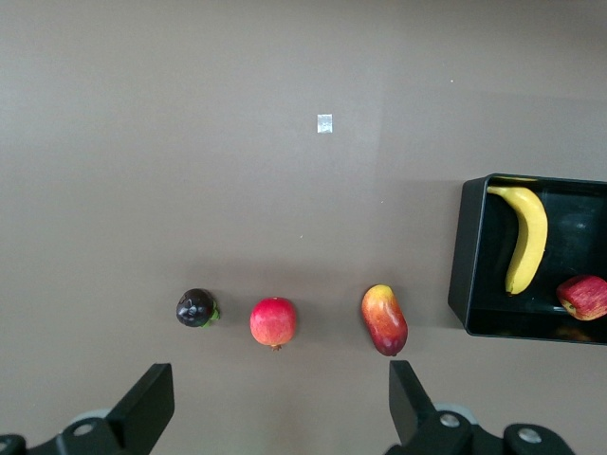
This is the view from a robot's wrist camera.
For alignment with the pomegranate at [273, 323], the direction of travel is left.
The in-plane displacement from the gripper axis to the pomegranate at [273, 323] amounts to 4.2 cm to the left and 12.0 cm down.
